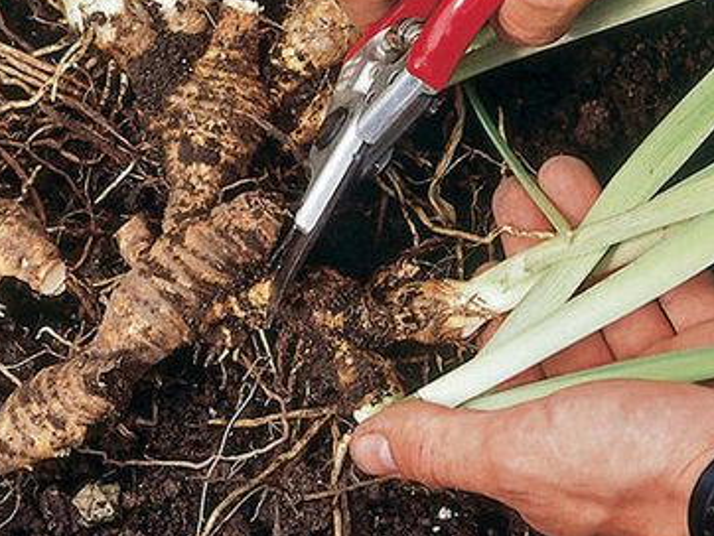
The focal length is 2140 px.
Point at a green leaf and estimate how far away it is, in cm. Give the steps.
Location: (515, 162)
Opposite edges: (464, 85), (563, 231)
Apparent span = √((563 − 464)² + (231 − 85)²) = 176 px
True span ≈ 6.4 cm
Distance from the camera = focal length × true span ÷ apparent span = 2140 × 6.4 ÷ 176 = 77.8 cm
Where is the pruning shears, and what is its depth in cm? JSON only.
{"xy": [387, 91], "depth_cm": 73.8}
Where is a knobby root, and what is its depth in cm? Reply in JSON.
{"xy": [137, 328], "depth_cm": 79.1}
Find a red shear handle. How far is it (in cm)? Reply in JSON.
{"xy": [456, 24], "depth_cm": 72.0}
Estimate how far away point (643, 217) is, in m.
0.751
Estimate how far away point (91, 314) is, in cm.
82.1
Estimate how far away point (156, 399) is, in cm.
83.3
